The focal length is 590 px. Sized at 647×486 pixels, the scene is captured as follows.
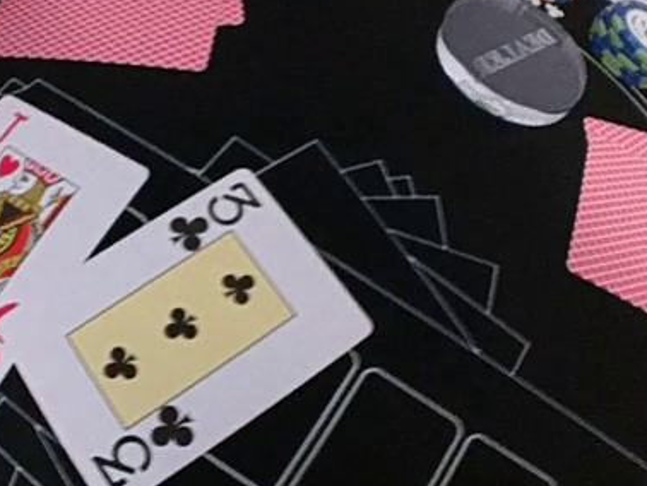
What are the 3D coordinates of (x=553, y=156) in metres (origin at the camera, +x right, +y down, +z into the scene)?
(0.083, -0.032, 0.202)

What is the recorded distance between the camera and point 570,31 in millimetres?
234

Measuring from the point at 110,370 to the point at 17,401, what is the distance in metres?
0.028

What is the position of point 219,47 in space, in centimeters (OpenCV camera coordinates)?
(-3.5, -6.9, 19.8)

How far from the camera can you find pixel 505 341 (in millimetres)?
170

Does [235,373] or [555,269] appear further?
[555,269]

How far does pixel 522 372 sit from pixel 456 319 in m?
0.026

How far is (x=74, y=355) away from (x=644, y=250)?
0.191m

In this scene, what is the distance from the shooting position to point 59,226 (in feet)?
0.531

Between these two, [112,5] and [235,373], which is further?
[112,5]

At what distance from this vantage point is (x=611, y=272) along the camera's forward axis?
7.36 inches

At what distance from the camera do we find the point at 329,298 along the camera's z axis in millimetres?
167

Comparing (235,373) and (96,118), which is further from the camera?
(96,118)

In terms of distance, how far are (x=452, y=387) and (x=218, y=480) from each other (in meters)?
0.070

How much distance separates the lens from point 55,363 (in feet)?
0.478

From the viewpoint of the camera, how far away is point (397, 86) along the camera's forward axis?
7.97 inches

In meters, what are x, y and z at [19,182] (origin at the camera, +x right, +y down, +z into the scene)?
(-0.093, -0.020, 0.165)

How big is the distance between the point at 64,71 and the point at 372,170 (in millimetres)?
110

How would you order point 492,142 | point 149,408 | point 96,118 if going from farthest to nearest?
point 492,142 > point 96,118 > point 149,408

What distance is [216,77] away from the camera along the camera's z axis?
19.2cm

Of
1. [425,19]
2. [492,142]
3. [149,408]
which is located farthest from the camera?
[425,19]

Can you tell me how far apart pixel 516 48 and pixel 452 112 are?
0.041 metres

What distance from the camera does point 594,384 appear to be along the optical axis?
0.170 metres
